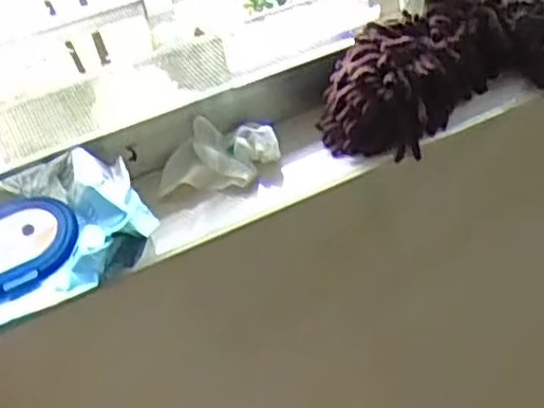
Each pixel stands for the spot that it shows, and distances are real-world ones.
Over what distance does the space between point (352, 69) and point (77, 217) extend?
26.1 cm

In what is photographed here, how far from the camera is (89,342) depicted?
2.301 feet

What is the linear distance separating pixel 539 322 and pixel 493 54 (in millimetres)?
644

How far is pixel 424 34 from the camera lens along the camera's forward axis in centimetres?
65.6

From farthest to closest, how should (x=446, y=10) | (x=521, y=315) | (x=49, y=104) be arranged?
(x=521, y=315) > (x=446, y=10) > (x=49, y=104)

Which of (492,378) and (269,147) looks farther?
(492,378)

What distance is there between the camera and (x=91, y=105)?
0.62 meters

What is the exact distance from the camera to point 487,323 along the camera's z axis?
111.8 centimetres

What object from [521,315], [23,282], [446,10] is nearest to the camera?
[23,282]

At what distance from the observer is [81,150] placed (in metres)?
0.59

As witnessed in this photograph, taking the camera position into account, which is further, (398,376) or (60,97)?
(398,376)

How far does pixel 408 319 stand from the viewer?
105.3cm

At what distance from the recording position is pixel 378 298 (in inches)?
38.84

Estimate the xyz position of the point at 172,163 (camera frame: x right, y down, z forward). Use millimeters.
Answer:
(-84, -34, 640)

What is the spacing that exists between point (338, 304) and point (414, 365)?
0.899 ft

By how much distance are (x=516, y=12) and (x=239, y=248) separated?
1.198 ft

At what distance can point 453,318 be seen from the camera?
1093mm

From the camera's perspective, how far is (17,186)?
1.996 ft

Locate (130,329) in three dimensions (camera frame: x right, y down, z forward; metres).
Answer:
(-0.134, 0.120, 0.716)

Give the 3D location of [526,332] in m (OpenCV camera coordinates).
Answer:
(0.419, 0.211, 1.174)

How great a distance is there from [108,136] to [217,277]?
217 mm

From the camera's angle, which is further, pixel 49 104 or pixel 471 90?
pixel 471 90

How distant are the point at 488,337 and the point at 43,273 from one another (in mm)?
806
